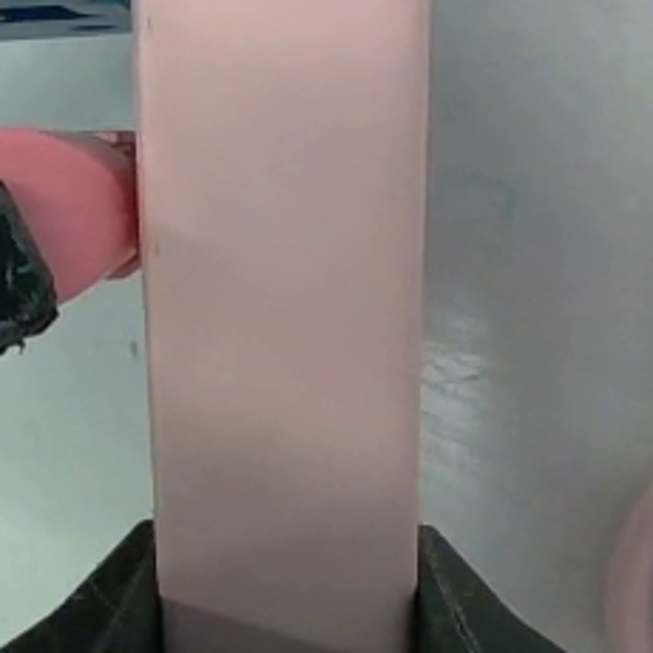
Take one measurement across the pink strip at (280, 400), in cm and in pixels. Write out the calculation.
Actual size ~ 2.6 cm
Edges: (154, 400), (418, 400)
Size in the image = 418 - 154 = 264 px
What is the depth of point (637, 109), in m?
0.171
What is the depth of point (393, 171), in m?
0.106
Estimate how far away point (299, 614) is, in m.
0.116
